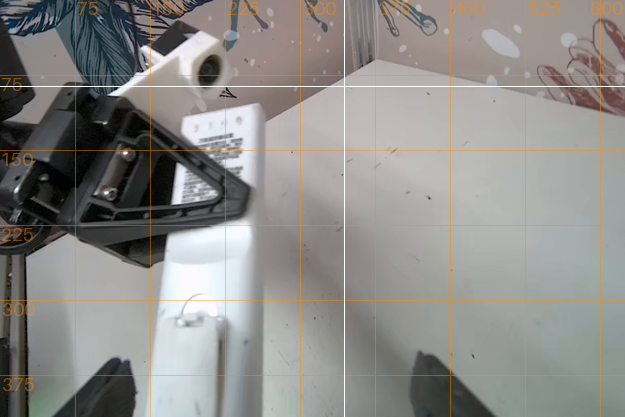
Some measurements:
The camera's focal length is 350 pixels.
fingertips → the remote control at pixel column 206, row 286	3 inches
